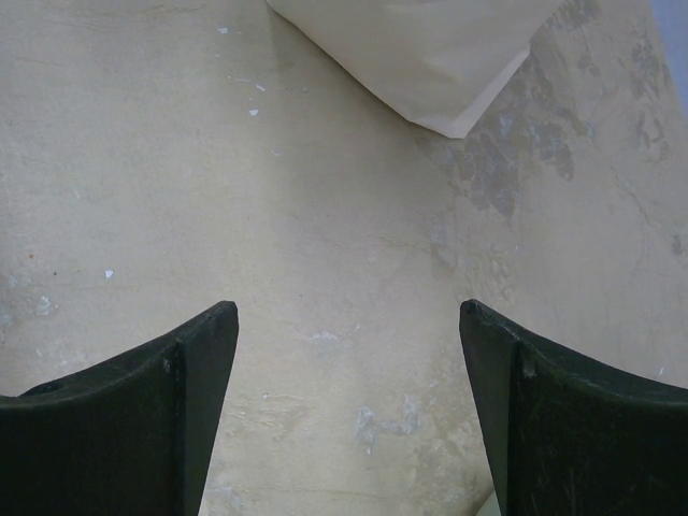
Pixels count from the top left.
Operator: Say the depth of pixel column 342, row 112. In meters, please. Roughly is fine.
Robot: 0.36 m
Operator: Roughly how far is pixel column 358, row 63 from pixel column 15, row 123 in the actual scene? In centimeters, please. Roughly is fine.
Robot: 25 cm
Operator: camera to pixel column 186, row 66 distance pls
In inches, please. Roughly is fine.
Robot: 13 in
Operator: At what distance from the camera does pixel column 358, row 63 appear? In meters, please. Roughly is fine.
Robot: 0.33 m
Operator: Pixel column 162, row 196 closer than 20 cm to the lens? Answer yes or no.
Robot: no
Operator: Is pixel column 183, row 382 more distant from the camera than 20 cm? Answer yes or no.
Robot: no
